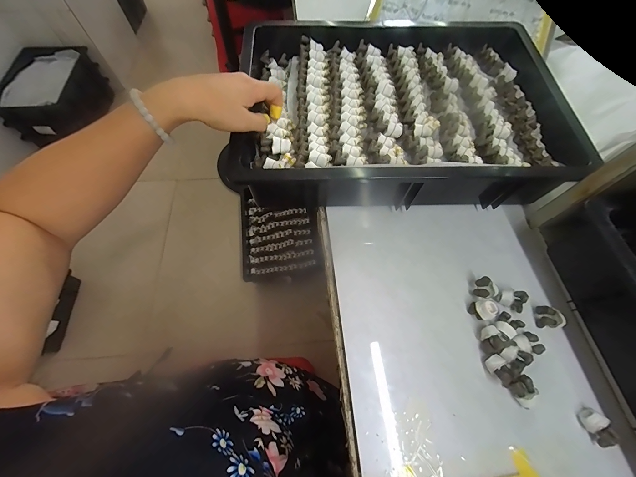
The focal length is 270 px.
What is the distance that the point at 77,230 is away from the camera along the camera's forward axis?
295 millimetres

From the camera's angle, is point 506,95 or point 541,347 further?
point 506,95

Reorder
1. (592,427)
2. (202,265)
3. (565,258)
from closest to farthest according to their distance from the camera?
1. (592,427)
2. (565,258)
3. (202,265)

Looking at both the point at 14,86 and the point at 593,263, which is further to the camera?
the point at 14,86

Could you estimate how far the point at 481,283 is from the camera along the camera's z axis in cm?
34.0

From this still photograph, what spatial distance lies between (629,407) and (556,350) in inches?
2.74

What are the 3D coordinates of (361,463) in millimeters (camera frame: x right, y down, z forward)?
(44, 227, 276)

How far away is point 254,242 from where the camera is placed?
120.5cm

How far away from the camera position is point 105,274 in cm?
120.8

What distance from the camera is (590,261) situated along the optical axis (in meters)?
0.305

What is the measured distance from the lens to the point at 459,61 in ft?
1.443

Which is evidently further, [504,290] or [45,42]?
[45,42]

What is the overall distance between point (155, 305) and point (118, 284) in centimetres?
31.6

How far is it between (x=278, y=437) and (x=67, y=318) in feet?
3.809

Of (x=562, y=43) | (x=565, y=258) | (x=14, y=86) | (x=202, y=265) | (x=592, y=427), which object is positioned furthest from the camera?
(x=14, y=86)

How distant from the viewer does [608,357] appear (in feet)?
0.972

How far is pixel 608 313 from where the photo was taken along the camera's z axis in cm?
28.5

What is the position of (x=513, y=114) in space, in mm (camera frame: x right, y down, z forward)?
(283, -179, 396)

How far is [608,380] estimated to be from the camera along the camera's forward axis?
29.8cm

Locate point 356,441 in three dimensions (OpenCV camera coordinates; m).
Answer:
(0.040, 0.214, 0.287)

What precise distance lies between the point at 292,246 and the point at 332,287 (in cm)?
86.9

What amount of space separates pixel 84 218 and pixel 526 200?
1.860 feet

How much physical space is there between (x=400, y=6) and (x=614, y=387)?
72.2 centimetres
